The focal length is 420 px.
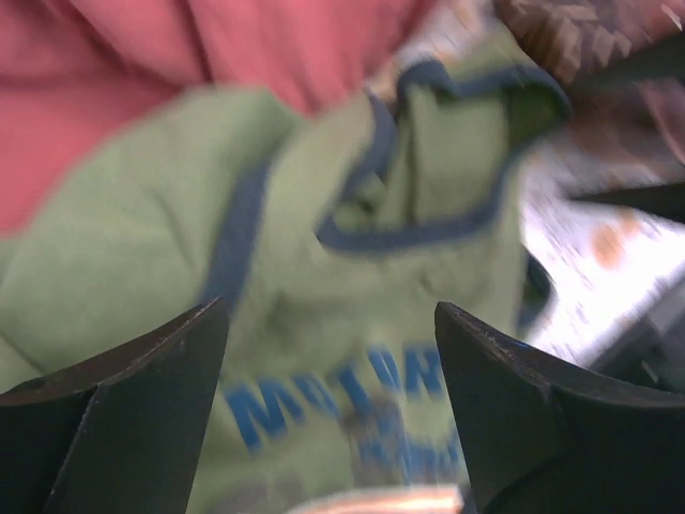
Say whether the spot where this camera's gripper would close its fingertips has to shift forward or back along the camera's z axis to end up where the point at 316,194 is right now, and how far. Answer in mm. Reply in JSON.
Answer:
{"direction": "forward", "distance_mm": 29}

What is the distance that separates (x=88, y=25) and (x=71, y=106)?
0.126ft

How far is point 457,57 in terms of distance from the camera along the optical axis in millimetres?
290

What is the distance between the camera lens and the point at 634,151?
0.280 metres

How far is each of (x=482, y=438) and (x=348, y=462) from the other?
3.65 inches

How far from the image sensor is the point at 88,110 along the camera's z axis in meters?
0.187

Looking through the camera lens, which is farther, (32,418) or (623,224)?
(623,224)

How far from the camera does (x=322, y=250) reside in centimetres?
19.2

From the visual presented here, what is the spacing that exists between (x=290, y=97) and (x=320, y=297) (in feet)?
0.286

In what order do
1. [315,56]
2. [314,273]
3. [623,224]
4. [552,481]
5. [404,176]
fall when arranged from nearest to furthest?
[552,481] → [315,56] → [314,273] → [404,176] → [623,224]

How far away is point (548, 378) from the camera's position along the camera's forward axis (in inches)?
3.15

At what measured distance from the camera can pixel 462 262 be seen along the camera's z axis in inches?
9.29

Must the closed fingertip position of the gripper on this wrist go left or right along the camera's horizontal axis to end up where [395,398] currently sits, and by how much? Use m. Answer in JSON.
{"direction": "right", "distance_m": 0.031}

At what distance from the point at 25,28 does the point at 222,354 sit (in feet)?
0.481

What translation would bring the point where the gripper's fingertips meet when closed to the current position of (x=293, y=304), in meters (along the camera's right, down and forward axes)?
(-0.017, 0.002, 0.039)

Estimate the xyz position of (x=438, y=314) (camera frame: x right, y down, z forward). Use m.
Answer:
(0.036, 0.019, 0.146)

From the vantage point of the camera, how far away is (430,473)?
0.655 feet

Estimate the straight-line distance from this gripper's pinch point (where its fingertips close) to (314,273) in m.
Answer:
0.044

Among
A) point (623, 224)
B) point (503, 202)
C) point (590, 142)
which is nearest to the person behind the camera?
point (503, 202)

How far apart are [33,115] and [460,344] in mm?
195

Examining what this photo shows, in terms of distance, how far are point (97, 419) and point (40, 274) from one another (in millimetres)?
112

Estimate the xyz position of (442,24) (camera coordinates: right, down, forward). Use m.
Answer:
(0.075, -0.164, 0.287)

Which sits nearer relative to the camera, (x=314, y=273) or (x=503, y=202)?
(x=314, y=273)

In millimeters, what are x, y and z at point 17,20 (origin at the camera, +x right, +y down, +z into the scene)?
(-119, -91, 157)

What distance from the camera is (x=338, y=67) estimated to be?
17.8 centimetres

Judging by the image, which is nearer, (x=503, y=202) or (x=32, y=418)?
(x=32, y=418)

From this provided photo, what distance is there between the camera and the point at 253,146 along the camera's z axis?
16.5 cm
